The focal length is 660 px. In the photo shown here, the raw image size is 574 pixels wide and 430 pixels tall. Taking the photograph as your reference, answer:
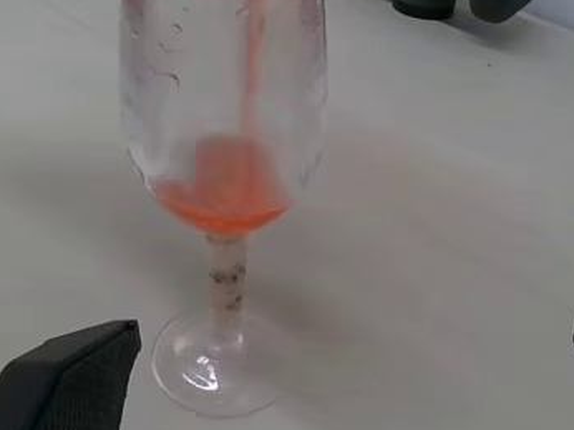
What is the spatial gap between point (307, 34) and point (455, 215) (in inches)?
8.93

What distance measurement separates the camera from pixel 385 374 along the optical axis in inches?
11.66

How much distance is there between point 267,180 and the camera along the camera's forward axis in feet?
0.73

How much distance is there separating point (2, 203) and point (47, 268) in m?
0.07

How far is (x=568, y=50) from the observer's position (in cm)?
64.5

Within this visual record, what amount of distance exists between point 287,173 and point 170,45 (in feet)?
0.19

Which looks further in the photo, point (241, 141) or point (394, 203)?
point (394, 203)

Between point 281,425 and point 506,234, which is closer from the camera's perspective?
point 281,425

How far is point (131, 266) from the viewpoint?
0.34 meters

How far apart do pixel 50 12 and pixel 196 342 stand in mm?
431

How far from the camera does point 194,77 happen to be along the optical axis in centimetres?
19.8

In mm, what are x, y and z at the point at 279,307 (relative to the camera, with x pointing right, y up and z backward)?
(-4, -47, -325)

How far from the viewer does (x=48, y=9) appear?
0.62 meters

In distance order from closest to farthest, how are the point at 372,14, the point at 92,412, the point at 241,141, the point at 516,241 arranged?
1. the point at 92,412
2. the point at 241,141
3. the point at 516,241
4. the point at 372,14

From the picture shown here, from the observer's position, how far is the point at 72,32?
1.904 ft

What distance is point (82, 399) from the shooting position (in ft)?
0.25

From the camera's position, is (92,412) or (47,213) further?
(47,213)

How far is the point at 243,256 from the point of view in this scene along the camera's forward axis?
26.2 cm

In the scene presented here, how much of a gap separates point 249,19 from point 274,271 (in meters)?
0.18

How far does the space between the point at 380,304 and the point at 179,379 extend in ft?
0.37

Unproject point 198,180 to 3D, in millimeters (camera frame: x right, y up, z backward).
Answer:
(-29, 11, -216)

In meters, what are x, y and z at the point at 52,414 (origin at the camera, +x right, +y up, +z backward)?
(-0.025, -0.022, -0.068)

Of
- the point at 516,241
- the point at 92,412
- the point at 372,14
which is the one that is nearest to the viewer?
the point at 92,412
